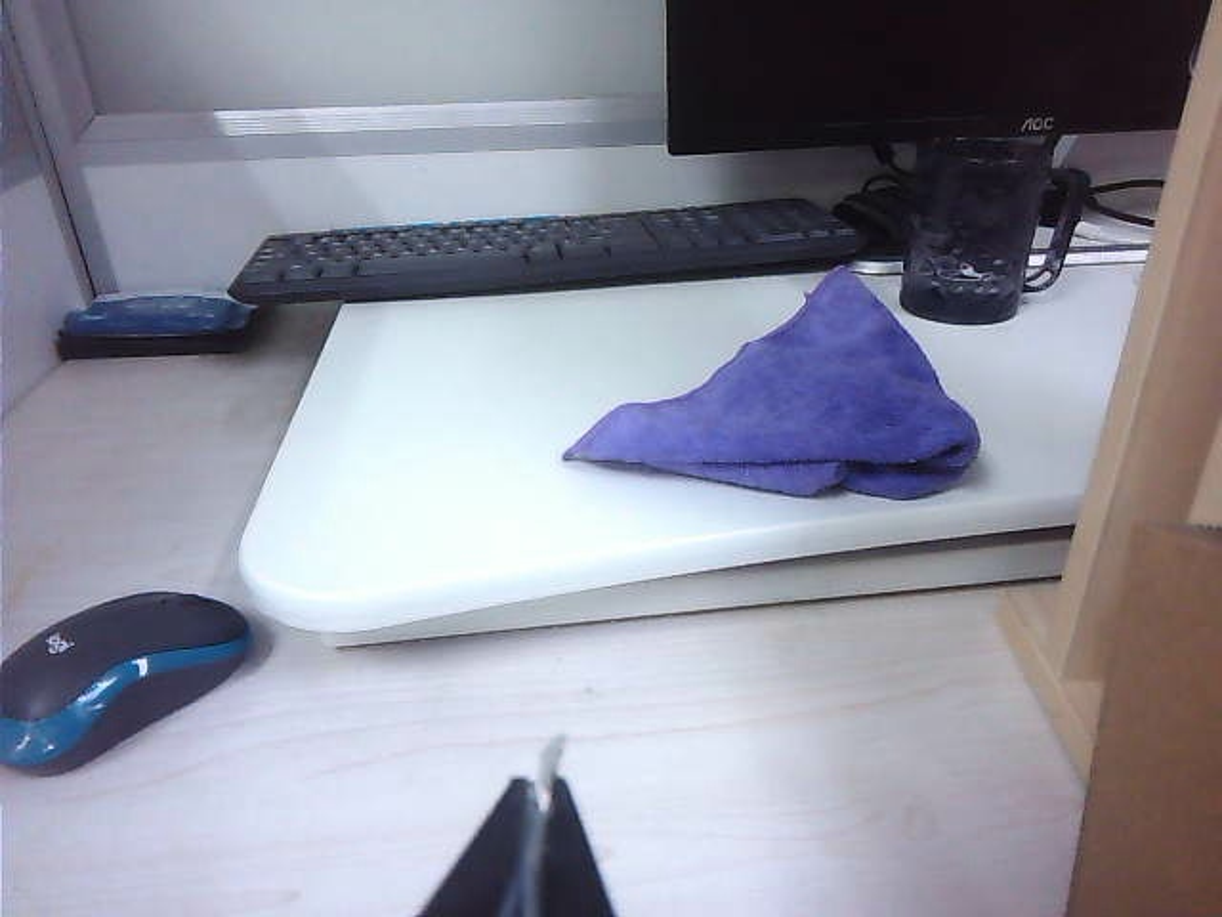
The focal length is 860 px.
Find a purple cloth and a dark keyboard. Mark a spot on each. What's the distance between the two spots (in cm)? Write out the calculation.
Purple cloth: pixel (829, 402), depth ~ 37.7 cm
Dark keyboard: pixel (531, 253), depth ~ 62.5 cm
Difference across the image ~ 20.0 cm
Depth difference = 62.5 - 37.7 = 24.8 cm
Distance = sqrt(difference across the image**2 + depth difference**2) = sqrt(20.0**2 + 24.8**2) = 31.9 cm
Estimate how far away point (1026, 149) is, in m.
0.513
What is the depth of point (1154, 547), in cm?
21.3
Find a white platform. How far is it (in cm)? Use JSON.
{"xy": [422, 505], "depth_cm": 37.4}
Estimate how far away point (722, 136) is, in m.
0.623
